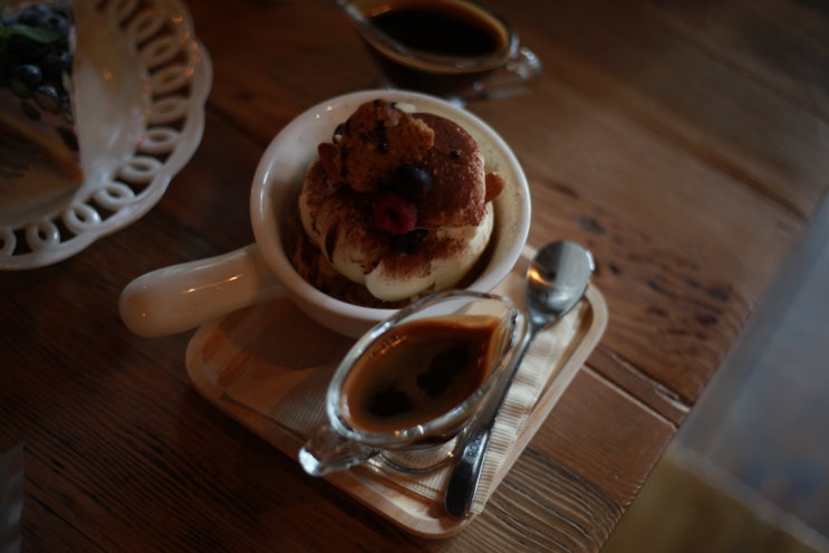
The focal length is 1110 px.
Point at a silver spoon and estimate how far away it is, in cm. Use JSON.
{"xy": [543, 308], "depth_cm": 54.0}
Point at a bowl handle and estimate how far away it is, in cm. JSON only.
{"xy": [196, 293], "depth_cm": 48.0}
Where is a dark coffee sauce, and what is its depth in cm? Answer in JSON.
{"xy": [420, 372], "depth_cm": 49.1}
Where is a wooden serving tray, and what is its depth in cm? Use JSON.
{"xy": [304, 362], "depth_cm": 51.8}
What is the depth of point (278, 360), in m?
0.517
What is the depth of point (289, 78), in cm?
63.4
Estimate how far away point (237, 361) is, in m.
0.512
